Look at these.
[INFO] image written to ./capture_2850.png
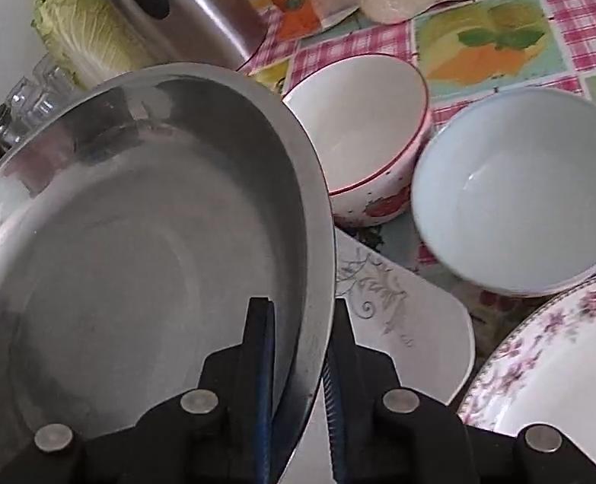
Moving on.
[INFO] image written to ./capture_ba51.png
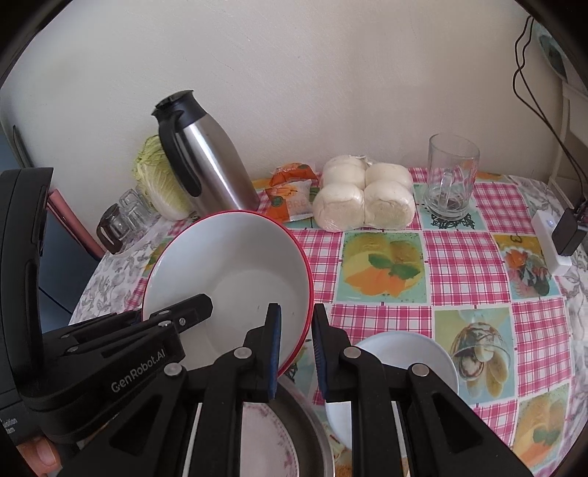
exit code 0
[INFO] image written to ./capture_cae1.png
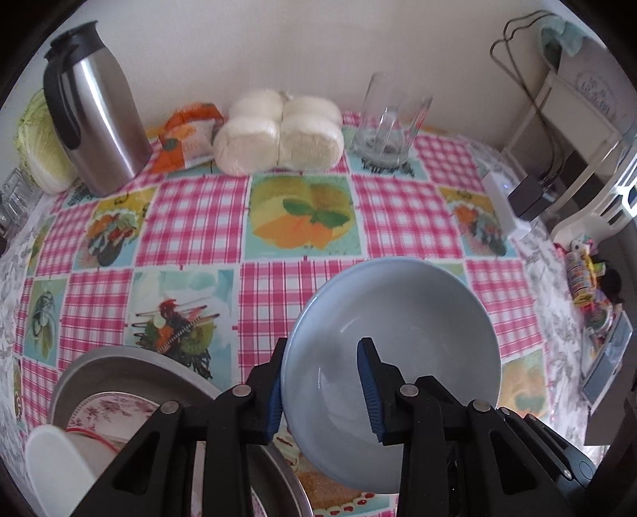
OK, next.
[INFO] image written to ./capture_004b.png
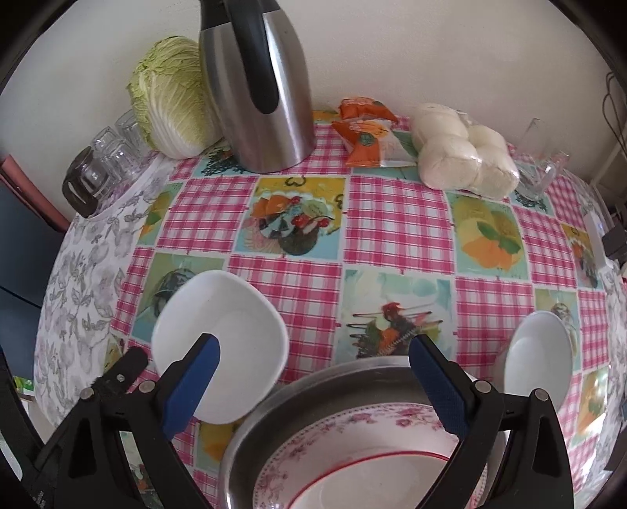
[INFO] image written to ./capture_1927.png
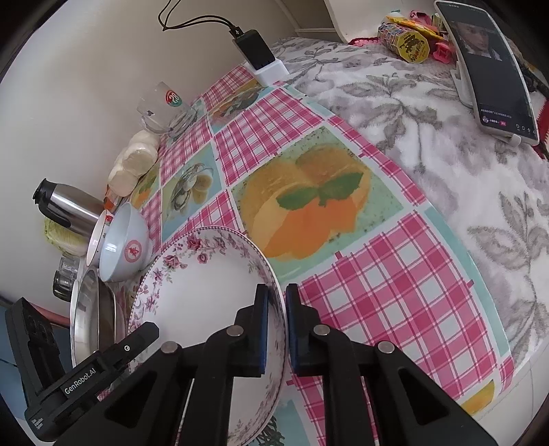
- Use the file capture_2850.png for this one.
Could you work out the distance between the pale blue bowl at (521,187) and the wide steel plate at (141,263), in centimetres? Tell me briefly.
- Best guess: 19.3 cm.
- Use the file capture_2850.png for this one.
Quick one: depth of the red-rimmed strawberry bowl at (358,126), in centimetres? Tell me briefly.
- Looks like 32.3 cm.
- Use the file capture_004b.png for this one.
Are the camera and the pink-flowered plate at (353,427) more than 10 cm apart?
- yep
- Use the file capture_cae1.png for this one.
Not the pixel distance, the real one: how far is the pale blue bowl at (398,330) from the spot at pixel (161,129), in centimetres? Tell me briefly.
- Roughly 48.9 cm.
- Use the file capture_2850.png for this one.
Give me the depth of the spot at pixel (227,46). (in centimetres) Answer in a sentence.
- The depth is 47.7 cm.
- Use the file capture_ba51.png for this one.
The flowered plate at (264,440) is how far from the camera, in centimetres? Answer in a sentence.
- It's 16.1 cm away.
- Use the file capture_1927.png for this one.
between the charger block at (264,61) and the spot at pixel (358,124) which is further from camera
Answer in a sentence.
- The farther one is the charger block at (264,61).
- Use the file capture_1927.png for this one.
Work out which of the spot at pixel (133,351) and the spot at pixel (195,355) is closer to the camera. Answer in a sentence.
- That would be the spot at pixel (195,355).
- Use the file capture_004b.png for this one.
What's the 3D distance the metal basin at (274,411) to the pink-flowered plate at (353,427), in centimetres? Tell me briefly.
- ~5.9 cm
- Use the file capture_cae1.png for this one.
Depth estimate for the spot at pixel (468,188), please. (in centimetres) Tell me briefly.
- 31.7 cm, roughly.
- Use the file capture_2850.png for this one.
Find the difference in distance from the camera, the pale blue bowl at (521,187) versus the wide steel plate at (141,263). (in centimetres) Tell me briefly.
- About 5.0 cm further away.
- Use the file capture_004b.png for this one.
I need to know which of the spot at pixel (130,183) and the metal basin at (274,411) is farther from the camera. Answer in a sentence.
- The spot at pixel (130,183) is more distant.
